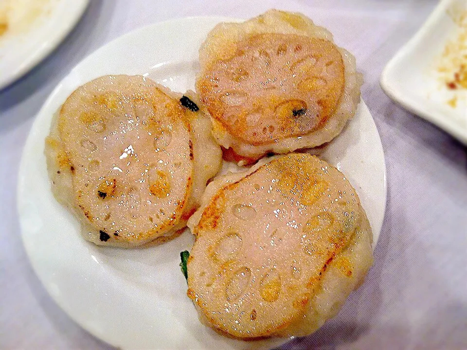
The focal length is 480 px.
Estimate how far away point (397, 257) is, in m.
0.207
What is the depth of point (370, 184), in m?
0.201
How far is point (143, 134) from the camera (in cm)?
20.2
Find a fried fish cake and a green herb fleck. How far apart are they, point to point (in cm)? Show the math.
Fried fish cake: pixel (278, 248), depth ≈ 18.6 cm
Green herb fleck: pixel (184, 262), depth ≈ 19.8 cm
Offset across the image ≈ 3.9 cm
Depth offset = 19.8 − 18.6 = 1.2 cm
Distance = √(offset across the image² + depth offset²) = √(3.9² + 1.2²) = 4.1 cm
